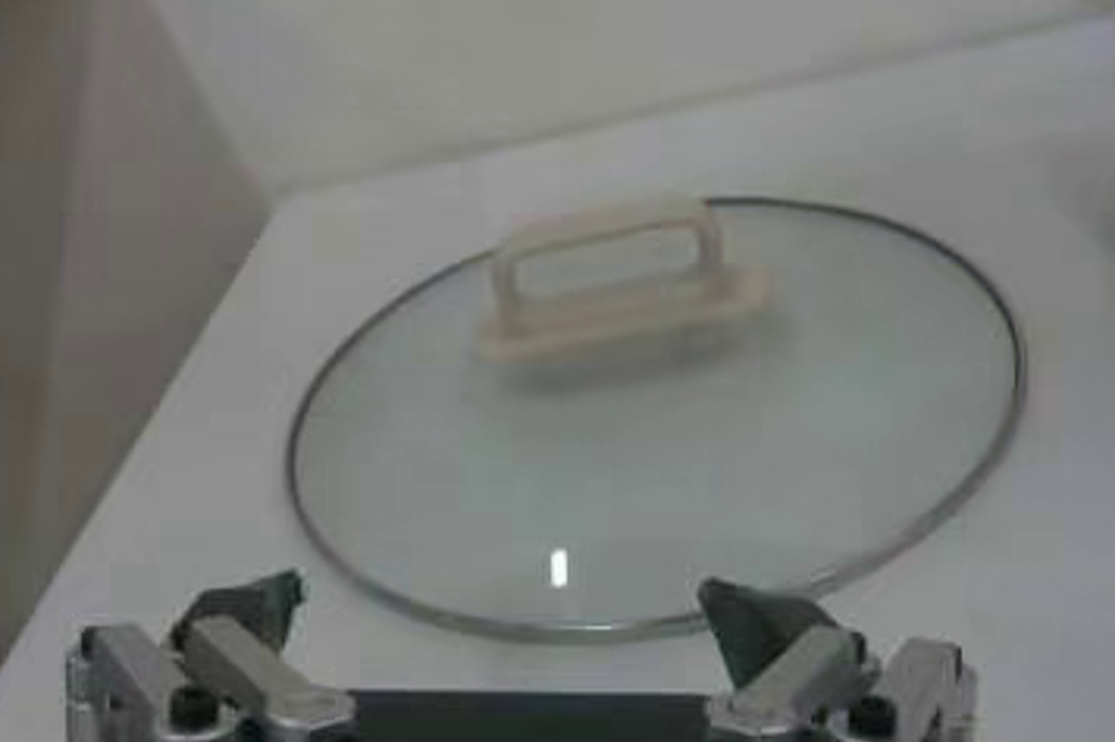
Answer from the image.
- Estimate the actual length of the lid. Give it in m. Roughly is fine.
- About 0.27 m
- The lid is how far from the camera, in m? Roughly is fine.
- About 0.37 m
